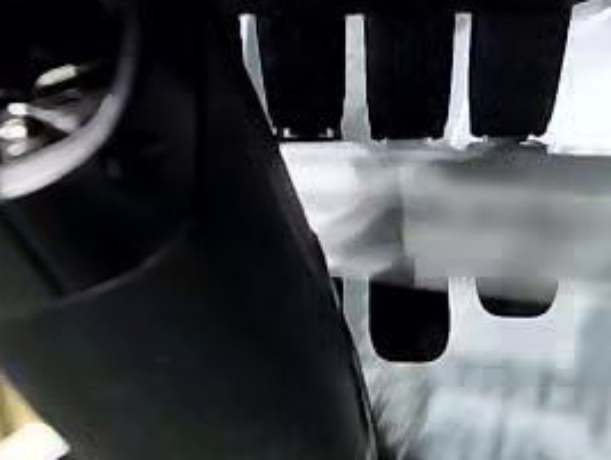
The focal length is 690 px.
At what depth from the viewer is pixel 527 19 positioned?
10.7 cm

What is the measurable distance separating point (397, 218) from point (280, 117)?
27 millimetres

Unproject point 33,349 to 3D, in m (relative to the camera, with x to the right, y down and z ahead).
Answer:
(-0.024, 0.011, 0.063)

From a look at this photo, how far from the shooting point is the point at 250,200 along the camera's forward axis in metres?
0.063

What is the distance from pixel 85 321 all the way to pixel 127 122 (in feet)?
0.061

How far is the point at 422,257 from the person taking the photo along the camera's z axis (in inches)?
4.72

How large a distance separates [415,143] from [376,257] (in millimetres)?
22

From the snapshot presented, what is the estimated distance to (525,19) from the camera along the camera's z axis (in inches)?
4.21

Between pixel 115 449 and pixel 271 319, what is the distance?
0.023m

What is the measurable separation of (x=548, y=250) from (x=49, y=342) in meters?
0.084

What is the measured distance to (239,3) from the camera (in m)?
0.084

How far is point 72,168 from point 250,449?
0.043 m

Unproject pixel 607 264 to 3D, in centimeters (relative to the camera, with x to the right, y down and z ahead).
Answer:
(5.2, 0.6, 11.4)

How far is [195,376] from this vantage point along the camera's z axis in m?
0.068

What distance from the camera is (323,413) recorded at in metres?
0.083

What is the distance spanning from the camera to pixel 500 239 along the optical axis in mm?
116

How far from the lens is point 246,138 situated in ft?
0.205

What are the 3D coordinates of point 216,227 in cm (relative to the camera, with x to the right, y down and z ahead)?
(-0.8, 0.0, 5.9)
